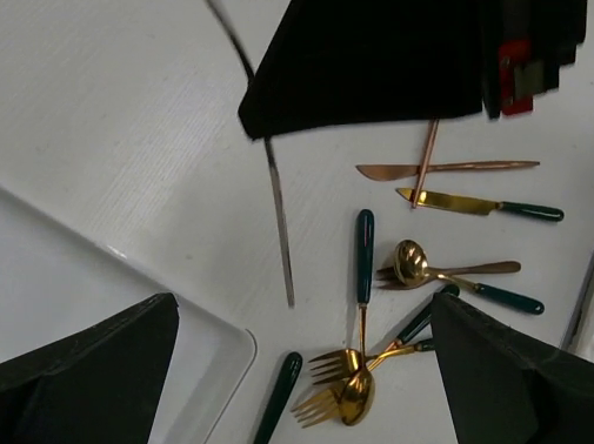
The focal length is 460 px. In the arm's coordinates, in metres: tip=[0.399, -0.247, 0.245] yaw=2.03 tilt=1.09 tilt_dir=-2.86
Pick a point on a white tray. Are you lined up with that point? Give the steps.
White tray: pixel (24, 282)
Going straight down, the gripper lands at: (222, 321)
Gap right in the image ≈ -0.137 m
Gap up in the image ≈ 0.027 m
Image right, in the arm's axes = (cos(yaw), sin(yaw)) = (cos(2.03), sin(2.03)) = (-0.443, 0.896)
Image up, in the arm's axes = (-sin(yaw), cos(yaw)) = (-0.896, -0.443)
Move = gap right * image right + gap up * image up = -0.137 * (-0.443, 0.896) + 0.027 * (-0.896, -0.443) = (0.036, -0.135) m
Target = tip + move = (0.399, -0.247) + (0.036, -0.135) = (0.435, -0.382) m
Distance to move = sqrt(0.036^2 + (-0.135)^2) = 0.140 m
Lined up (within 0.02 m)? 0.140 >= 0.02, so no
